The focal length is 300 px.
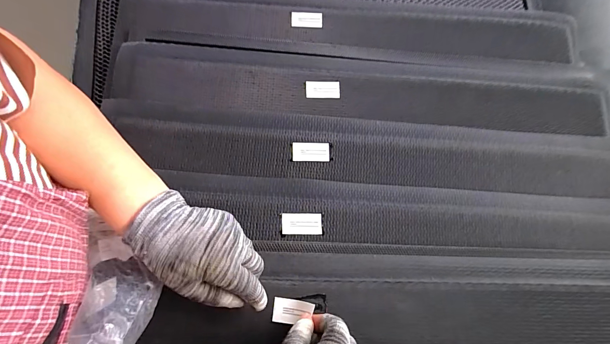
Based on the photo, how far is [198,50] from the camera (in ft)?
1.518

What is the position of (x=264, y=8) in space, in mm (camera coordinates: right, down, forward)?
(-65, -266, 493)

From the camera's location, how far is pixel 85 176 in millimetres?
281

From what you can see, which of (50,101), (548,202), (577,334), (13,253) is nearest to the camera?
(13,253)

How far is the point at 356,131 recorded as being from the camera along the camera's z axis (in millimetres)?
429

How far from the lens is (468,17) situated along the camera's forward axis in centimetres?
49.0

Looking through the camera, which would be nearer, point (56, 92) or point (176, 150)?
point (56, 92)

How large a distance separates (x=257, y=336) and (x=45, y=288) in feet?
0.661

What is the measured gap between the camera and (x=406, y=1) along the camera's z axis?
0.499 meters

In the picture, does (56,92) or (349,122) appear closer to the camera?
(56,92)

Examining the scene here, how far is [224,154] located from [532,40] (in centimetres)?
51.7

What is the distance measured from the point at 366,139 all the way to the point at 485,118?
178 mm

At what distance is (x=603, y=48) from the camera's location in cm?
51.2

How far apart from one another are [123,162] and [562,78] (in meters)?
0.601

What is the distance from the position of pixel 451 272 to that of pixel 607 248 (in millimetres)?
200

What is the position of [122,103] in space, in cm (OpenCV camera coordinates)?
(-25.3, -9.4, 42.0)

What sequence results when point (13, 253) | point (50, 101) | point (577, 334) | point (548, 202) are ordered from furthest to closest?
point (548, 202)
point (577, 334)
point (50, 101)
point (13, 253)

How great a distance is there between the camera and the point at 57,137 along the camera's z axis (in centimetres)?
26.8

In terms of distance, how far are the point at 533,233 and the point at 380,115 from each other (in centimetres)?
24.7

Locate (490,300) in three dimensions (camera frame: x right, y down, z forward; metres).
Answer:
(0.214, 0.148, 0.350)

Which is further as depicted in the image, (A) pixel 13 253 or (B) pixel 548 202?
(B) pixel 548 202

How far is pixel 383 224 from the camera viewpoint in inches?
15.21

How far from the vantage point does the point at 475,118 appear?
441 mm
